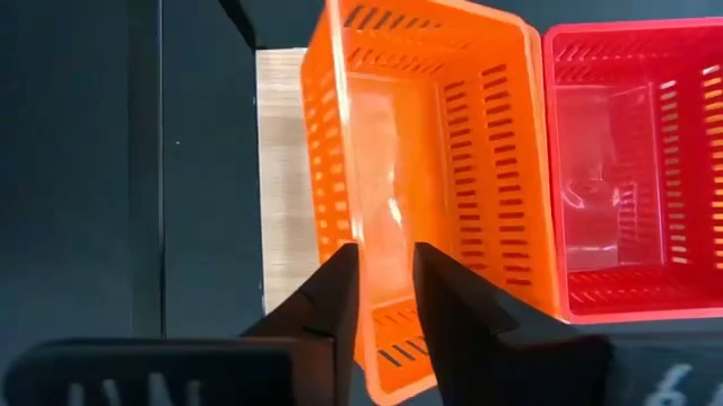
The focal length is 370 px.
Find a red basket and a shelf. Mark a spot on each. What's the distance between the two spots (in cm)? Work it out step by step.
Red basket: at (616, 169), depth ~ 26.3 cm
Shelf: at (278, 179), depth ~ 25.5 cm
Offset across the image ~ 24.2 cm
Depth offset = 26.3 - 25.5 = 0.8 cm
Total distance = sqrt(offset across the image**2 + depth offset**2) = sqrt(24.2**2 + 0.8**2) = 24.2 cm
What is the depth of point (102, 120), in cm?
29.9
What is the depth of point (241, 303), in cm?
29.3
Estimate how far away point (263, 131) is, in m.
0.255
